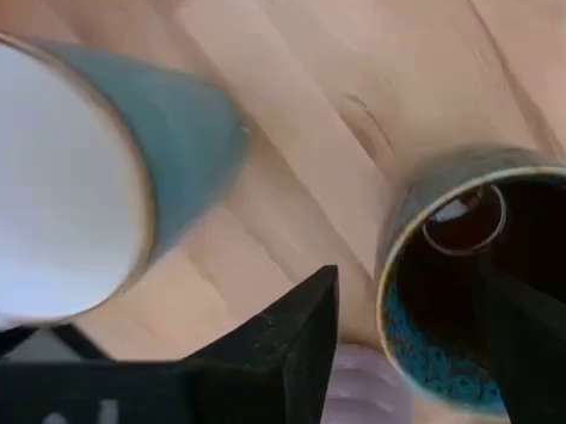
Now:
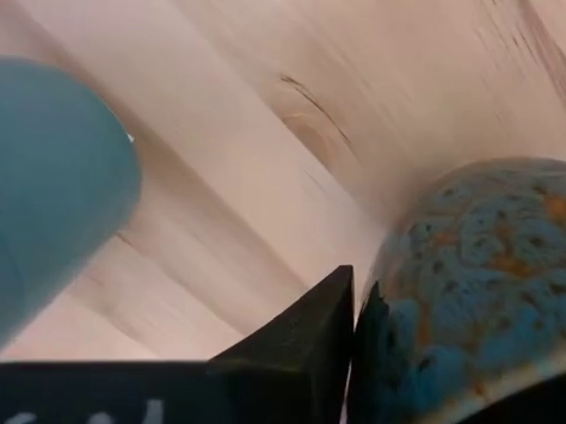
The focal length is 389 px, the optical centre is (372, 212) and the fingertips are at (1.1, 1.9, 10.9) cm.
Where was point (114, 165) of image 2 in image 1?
[227, 147]
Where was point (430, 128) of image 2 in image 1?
[441, 133]
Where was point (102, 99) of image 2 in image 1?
[231, 104]
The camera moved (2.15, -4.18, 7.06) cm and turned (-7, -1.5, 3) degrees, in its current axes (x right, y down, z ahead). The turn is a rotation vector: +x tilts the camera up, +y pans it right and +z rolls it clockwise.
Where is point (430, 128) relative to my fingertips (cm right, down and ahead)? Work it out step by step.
Same point in image 1: (441, 133)
Lens distortion: small
Without the rotation = (441, 133) rotated by (7, 1.5, -3) degrees = (448, 78)
Parallax in y = 78 − 128 = -50 px
Pixels from centre = 78 − 212 = -134 px
Depth = (focal length × move down − pixels from centre × move ahead) ÷ parallax = (389 × (-4.18) − (-134) × 7.06) ÷ (-50) = (-1626.02 − (-946.04)) ÷ (-50) = -679.98 ÷ (-50) = 13.6 cm
Right of the camera = (x − centre x) × depth ÷ focal length = (430 − 372) × 13.6 ÷ 389 = 2.0 cm
Down from the camera = (y − centre y) × depth ÷ focal length = (128 − 212) × 13.6 ÷ 389 = -2.9 cm
Offset = (right, down, depth) − fingertips = (2.0, -2.9, 13.6) − (1.1, 1.9, 10.9) = (0.9, -4.8, 2.7) cm
Is that point where the fingertips would close? no
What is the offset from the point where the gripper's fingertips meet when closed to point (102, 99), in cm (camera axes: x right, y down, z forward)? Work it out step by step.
Same point in image 1: (231, 104)
Lens distortion: small
Without the rotation = (231, 104) rotated by (7, 1.5, -3) degrees = (230, 60)
Parallax in x = 230 − 102 = 128 px
Pixels from centre = 230 − 372 = -142 px
Depth = (focal length × move right − pixels from centre × move ahead) ÷ parallax = (389 × 2.15 − (-142) × 7.06) ÷ 128 = (836.35 − (-1002.52)) ÷ 128 = 1838.87 ÷ 128 = 14.4 cm
Right of the camera = (x − centre x) × depth ÷ focal length = (102 − 372) × 14.4 ÷ 389 = -10.0 cm
Down from the camera = (y − centre y) × depth ÷ focal length = (99 − 212) × 14.4 ÷ 389 = -4.2 cm
Offset = (right, down, depth) − fingertips = (-10.0, -4.2, 14.4) − (1.1, 1.9, 10.9) = (-11.1, -6.1, 3.5) cm
Is that point where the fingertips would close? no
